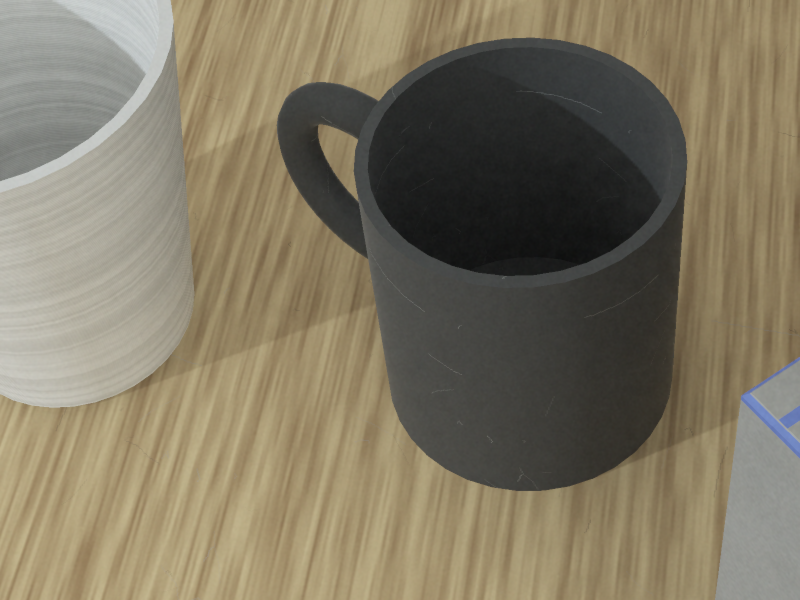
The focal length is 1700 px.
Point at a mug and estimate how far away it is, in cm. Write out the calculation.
Location: (511, 204)
Edge pixels: (460, 48), (563, 486)
Apparent size = √((563 − 460)² + (486 − 48)²) = 450 px
True size ≈ 10.5 cm
Distance = focal length × true size ÷ apparent size = 1700 × 10.5 ÷ 450 = 39.7 cm
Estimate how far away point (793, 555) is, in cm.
21.5
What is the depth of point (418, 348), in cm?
37.0
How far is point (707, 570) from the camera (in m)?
0.38
